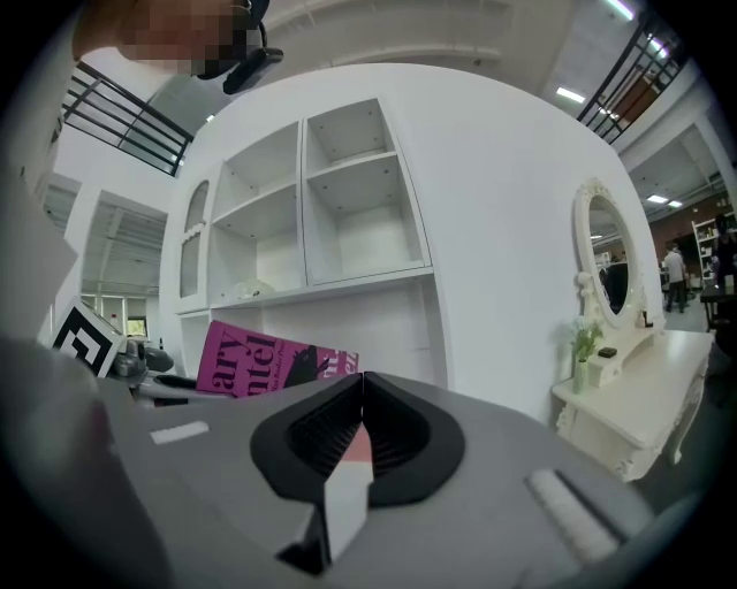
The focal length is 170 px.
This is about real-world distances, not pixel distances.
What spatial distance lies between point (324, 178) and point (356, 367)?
0.481 meters

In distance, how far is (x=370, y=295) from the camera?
1.983ft

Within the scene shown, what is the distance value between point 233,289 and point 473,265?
88.0 cm

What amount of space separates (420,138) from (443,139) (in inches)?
3.84

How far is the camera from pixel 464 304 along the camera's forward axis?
53.4cm

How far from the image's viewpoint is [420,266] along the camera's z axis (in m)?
0.350

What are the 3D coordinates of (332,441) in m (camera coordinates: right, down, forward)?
(-0.019, 0.079, 0.073)

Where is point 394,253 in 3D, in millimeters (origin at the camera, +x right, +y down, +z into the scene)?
(89, -128, 595)

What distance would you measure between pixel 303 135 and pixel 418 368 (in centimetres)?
87.7

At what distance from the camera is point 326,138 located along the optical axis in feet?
1.762

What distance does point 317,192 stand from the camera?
48.0 centimetres

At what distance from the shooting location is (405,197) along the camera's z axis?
412 millimetres

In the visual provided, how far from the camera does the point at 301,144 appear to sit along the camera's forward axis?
1.428 ft

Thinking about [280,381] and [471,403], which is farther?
[280,381]

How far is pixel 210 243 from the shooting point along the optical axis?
48.9 centimetres

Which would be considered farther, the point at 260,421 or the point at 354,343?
the point at 354,343

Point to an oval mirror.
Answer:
(610, 259)

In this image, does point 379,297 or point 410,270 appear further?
point 379,297
